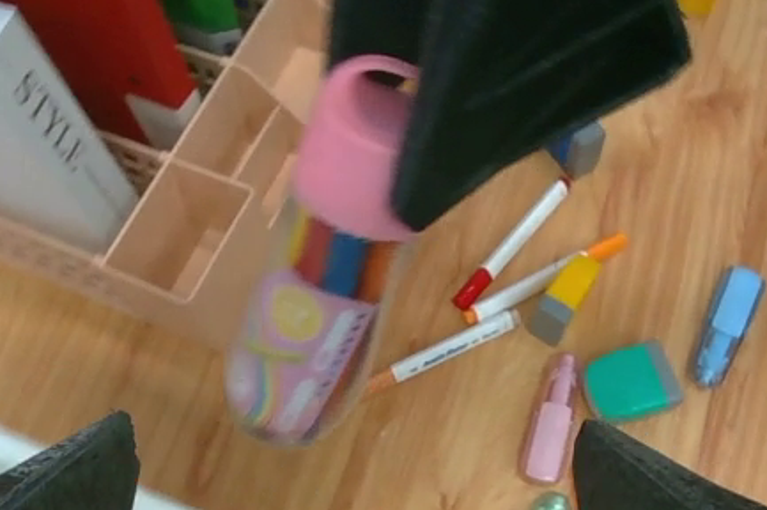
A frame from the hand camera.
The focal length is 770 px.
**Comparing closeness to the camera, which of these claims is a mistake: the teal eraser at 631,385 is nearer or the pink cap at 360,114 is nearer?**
The teal eraser is nearer.

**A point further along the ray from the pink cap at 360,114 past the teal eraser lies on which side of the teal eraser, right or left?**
Right.

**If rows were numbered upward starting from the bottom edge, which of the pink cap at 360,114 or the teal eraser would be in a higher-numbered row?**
The pink cap.

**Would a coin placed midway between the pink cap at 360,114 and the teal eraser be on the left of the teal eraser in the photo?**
Yes.

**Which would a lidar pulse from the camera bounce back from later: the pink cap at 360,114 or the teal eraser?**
The teal eraser.

